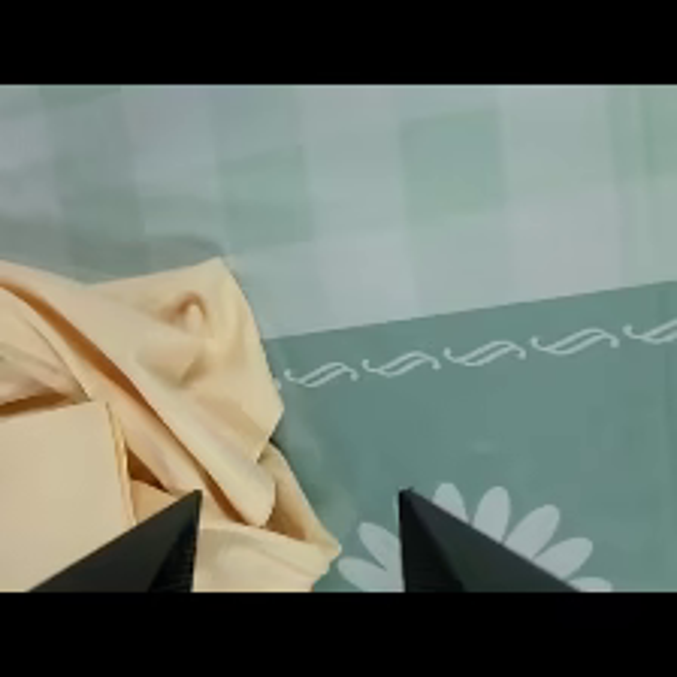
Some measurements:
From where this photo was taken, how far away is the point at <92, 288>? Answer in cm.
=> 33.0cm
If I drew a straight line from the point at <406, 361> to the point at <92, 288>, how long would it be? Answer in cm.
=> 15.2cm
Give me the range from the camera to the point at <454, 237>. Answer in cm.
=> 28.7cm
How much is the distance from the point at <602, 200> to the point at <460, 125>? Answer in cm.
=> 6.3cm
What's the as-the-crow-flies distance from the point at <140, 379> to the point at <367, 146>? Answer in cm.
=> 13.9cm
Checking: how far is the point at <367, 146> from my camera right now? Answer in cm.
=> 28.9cm
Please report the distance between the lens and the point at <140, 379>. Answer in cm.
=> 30.3cm
